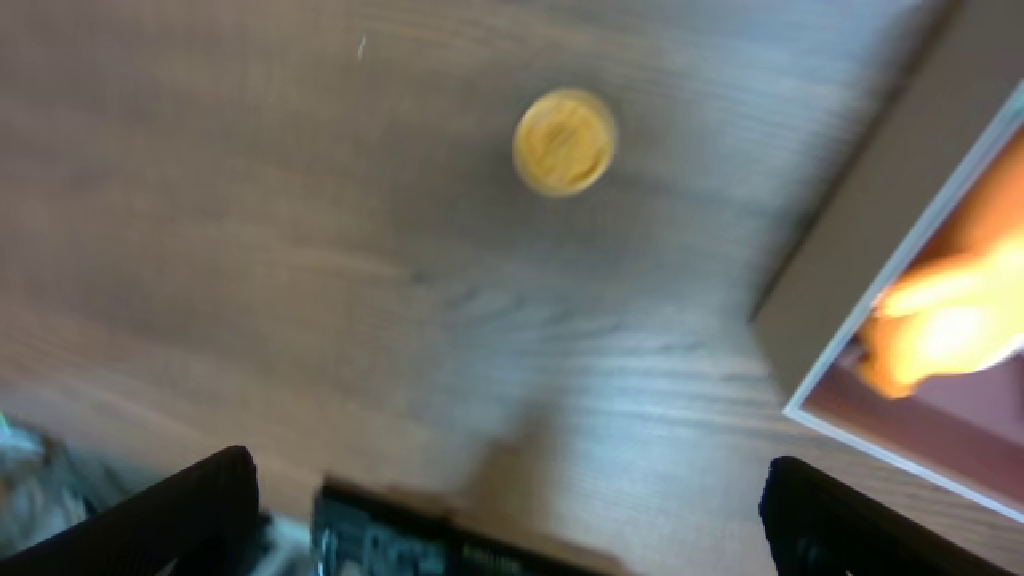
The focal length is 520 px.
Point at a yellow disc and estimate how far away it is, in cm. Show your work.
Position in the image: (564, 144)
Opposite edges: (530, 108), (599, 177)
Span in the image = sqrt((599 - 530)^2 + (177 - 108)^2) = 98 px
Physical span ≈ 5.1 cm
Distance = focal length * physical span / span in the image = 520 * 5.1 / 98 = 27.1 cm
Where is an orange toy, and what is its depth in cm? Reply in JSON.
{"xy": [944, 327], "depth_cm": 21.7}
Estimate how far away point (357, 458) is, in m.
0.41
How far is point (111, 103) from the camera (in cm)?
35.6
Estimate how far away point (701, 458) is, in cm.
34.4
